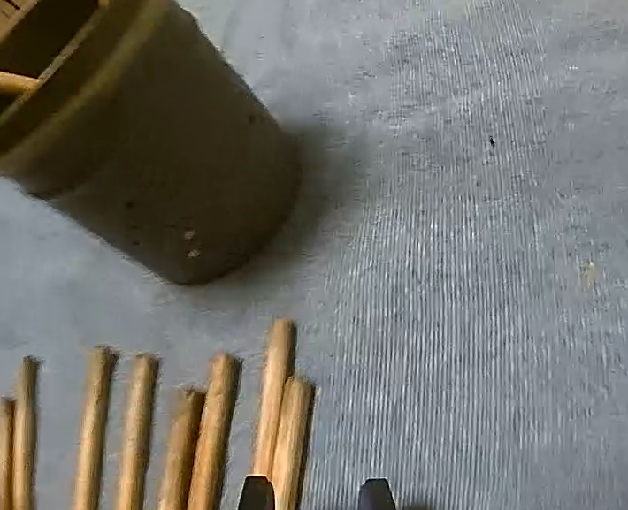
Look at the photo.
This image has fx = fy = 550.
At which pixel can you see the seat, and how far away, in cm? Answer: not in view
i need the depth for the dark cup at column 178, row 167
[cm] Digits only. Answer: 15.4
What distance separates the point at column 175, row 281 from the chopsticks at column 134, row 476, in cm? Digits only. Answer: 7.1
